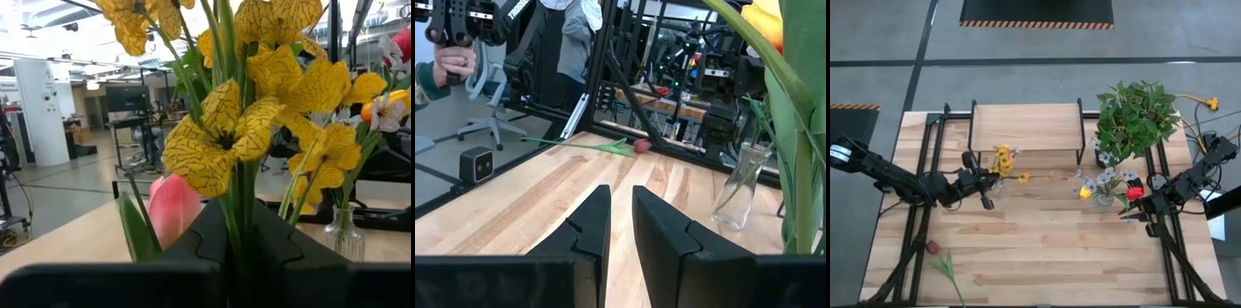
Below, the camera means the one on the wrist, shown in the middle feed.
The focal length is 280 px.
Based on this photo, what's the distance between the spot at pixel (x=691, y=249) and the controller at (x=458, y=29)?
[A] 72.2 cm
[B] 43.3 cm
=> B
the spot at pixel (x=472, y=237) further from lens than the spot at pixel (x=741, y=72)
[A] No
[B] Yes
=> A
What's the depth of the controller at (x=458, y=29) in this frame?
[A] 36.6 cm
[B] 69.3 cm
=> A
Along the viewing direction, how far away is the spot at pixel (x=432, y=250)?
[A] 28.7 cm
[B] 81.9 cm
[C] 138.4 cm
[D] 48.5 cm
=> A
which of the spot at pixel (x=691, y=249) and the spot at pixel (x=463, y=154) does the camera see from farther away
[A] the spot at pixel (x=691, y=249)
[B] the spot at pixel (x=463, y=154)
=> B
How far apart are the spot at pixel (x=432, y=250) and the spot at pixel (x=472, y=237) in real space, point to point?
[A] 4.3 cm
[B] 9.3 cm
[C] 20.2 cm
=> A
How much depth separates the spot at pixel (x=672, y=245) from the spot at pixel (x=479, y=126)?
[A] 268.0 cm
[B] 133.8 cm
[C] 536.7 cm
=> A
